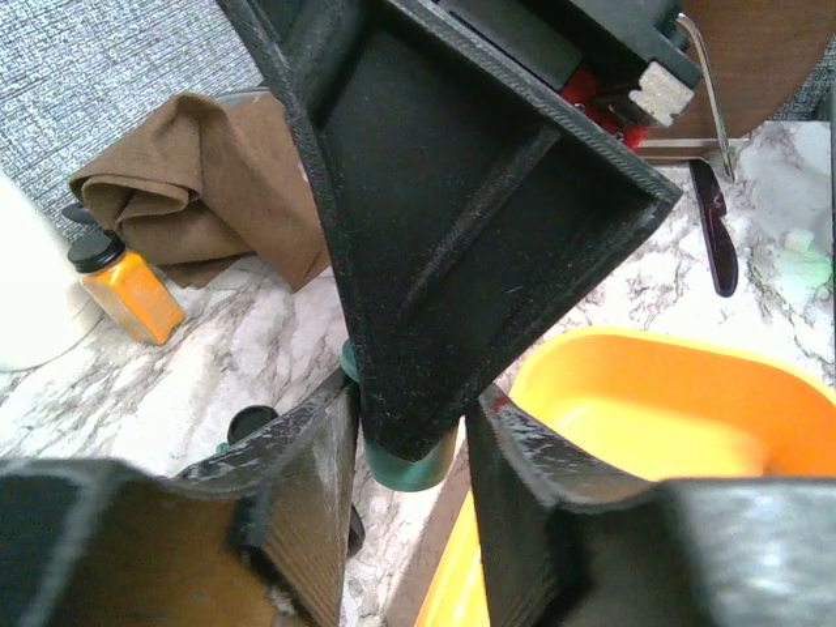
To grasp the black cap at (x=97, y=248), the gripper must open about 1.6 inches.
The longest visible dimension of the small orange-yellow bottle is 4.4 inches.
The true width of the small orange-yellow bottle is 2.0 inches.
